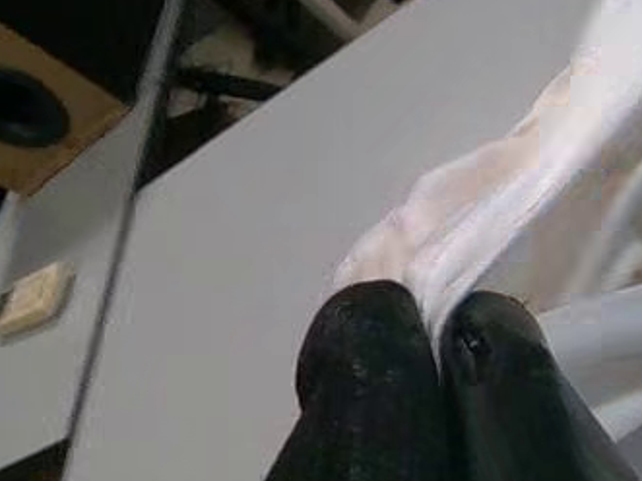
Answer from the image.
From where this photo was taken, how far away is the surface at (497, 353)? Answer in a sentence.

In this image, the depth of the surface at (497, 353) is roughly 73 millimeters.

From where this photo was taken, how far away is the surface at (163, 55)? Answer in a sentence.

In this image, the depth of the surface at (163, 55) is roughly 789 millimeters.

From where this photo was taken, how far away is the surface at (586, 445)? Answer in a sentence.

In this image, the depth of the surface at (586, 445) is roughly 63 millimeters.

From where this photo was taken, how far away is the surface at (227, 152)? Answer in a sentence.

In this image, the depth of the surface at (227, 152) is roughly 591 millimeters.

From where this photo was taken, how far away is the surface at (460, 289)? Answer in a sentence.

In this image, the depth of the surface at (460, 289) is roughly 93 millimeters.

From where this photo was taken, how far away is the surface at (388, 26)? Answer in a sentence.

In this image, the depth of the surface at (388, 26) is roughly 510 millimeters.

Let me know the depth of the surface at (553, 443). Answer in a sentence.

As far as I can tell, the surface at (553, 443) is 62 millimeters from the camera.

